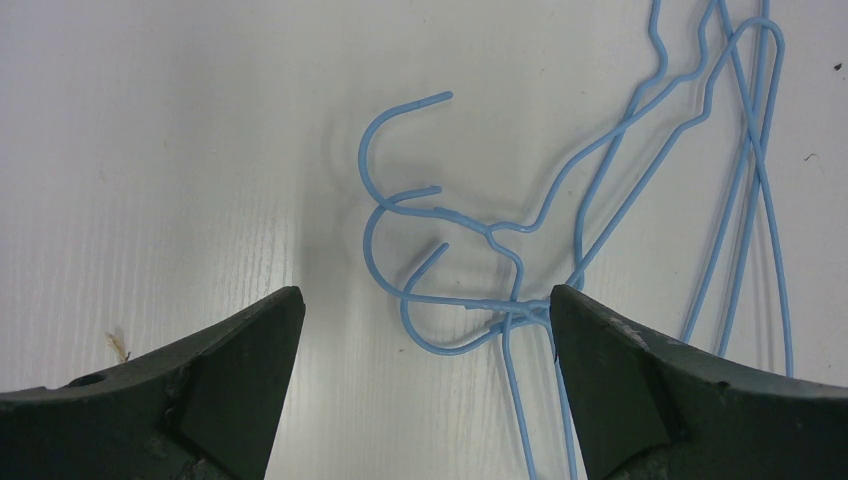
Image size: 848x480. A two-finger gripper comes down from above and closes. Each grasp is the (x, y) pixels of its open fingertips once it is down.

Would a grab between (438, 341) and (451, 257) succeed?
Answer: Yes

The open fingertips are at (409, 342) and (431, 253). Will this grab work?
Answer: Yes

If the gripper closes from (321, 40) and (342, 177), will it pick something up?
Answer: No

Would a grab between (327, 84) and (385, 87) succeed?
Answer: No

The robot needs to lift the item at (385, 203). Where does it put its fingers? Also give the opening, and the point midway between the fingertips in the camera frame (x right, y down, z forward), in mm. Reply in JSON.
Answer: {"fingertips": [[335, 166], [393, 162]], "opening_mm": 29, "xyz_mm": [-33, -39, 220]}

